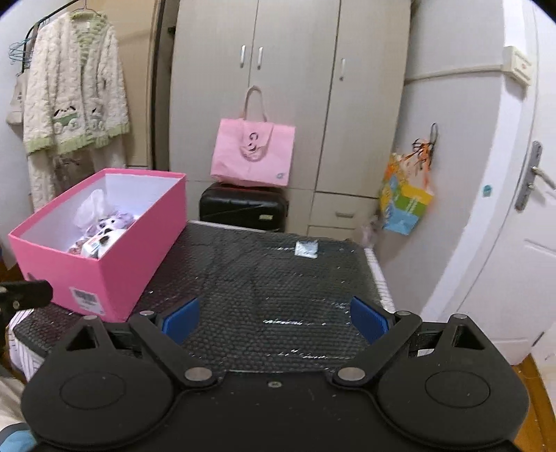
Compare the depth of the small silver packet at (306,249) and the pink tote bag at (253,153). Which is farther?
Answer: The pink tote bag
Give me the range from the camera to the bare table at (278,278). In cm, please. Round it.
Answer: 41 centimeters
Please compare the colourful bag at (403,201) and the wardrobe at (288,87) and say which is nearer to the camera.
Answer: The colourful bag
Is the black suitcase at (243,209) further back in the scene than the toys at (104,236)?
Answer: Yep
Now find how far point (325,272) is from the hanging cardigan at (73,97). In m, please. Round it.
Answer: 1.11 meters
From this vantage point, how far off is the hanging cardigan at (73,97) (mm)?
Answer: 676 millimeters
